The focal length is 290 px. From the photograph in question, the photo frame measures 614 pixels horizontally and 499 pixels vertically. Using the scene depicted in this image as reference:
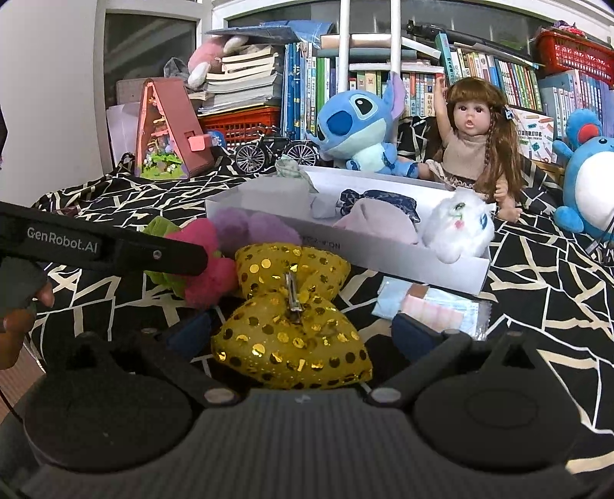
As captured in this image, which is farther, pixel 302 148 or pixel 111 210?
pixel 302 148

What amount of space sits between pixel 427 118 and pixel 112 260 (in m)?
0.56

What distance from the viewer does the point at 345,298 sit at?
21.2 cm

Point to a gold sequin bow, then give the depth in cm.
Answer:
[292, 319], 15.0 cm

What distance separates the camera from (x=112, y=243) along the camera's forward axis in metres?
0.11

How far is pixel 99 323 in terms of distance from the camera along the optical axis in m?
0.18

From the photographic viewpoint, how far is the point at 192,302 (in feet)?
0.63

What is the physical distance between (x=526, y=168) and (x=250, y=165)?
585mm

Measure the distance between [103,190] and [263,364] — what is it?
613 mm

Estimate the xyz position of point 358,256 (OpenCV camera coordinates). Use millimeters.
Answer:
(48, 9, 249)

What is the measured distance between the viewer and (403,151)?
0.54 metres

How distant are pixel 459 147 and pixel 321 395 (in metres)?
0.49

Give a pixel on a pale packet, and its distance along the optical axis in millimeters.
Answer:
(434, 311), 167 millimeters

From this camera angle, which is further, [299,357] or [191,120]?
[191,120]

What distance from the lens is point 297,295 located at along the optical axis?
0.17 metres

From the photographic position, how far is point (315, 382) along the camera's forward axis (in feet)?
0.42

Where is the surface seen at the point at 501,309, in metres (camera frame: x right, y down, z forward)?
(0.160, 0.051, 0.187)

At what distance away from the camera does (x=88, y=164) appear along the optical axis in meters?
0.54

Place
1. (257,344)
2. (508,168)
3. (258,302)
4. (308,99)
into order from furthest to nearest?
1. (308,99)
2. (508,168)
3. (258,302)
4. (257,344)
